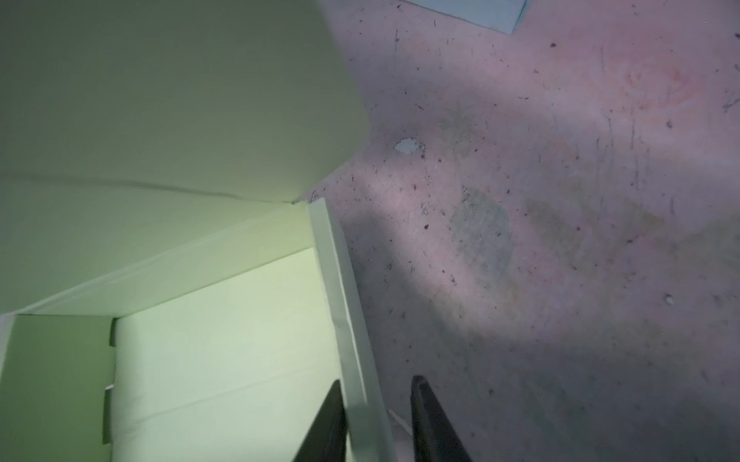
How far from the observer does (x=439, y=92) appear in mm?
162

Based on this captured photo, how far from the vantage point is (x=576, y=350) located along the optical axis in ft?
0.406

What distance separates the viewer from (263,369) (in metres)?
0.138

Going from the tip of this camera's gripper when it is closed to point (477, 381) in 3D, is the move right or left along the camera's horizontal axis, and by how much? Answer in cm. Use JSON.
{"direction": "right", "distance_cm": 5.0}

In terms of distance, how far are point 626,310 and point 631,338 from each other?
1.2 cm

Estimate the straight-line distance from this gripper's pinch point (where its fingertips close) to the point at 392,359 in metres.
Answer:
0.039

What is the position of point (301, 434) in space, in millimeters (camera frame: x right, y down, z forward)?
(-37, 89, 128)

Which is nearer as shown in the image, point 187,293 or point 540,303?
point 540,303

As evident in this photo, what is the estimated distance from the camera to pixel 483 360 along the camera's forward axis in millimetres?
127

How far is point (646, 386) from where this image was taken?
0.117m

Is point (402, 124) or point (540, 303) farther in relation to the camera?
point (402, 124)

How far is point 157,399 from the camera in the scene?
0.143 m

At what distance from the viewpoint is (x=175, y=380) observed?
144mm

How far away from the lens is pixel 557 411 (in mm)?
119

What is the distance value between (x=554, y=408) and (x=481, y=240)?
0.259 ft

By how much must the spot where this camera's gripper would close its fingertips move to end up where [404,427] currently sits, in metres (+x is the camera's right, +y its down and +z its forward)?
(0.015, 0.033, 0.030)

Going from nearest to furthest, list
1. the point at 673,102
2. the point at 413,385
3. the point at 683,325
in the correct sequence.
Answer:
the point at 413,385 < the point at 683,325 < the point at 673,102

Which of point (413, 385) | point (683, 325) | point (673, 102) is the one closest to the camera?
point (413, 385)

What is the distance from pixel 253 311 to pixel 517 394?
0.461 feet

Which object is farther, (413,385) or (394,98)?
(394,98)

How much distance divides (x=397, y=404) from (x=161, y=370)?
0.435 ft

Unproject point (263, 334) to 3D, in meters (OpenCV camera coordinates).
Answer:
(-0.061, 0.048, 0.143)

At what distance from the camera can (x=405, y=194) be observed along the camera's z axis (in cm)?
15.0

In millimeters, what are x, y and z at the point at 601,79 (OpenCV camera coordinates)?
(131, -89, 152)

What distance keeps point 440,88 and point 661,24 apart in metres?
0.132

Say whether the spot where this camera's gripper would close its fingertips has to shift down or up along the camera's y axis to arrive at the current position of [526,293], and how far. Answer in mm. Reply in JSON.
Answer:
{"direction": "up", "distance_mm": 26}

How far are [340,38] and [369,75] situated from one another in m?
0.037
